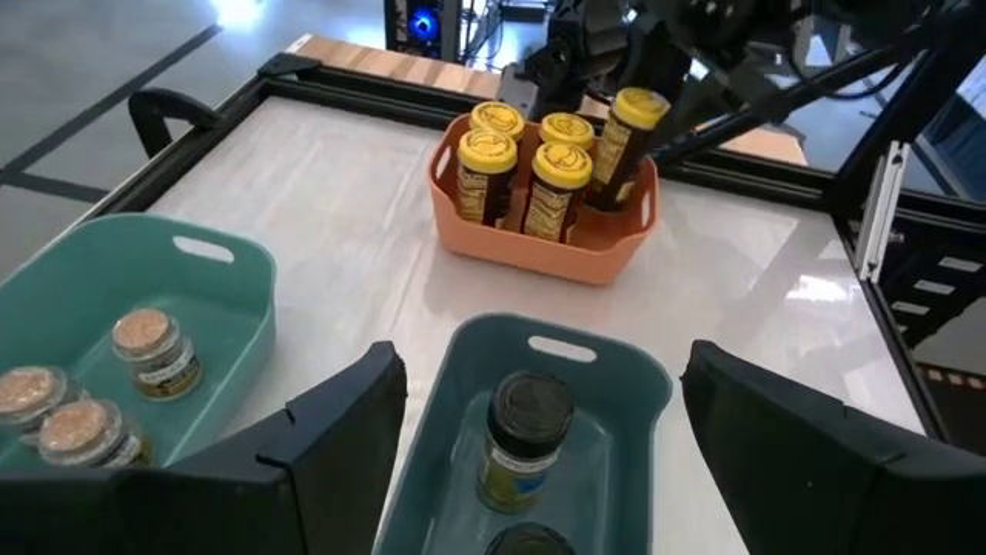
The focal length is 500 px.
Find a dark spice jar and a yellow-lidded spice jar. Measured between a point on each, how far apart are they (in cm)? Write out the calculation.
Dark spice jar: at (532, 407), depth ≈ 25.8 cm
Yellow-lidded spice jar: at (563, 162), depth ≈ 41.1 cm
Difference in the image plane ≈ 16.7 cm
Depth difference = 41.1 − 25.8 = 15.3 cm
Straight-line distance = √(difference in the image plane² + depth difference²) = √(16.7² + 15.3²) = 22.6 cm
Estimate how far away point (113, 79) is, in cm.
209.1
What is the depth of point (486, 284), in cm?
46.0
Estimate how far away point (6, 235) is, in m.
1.453
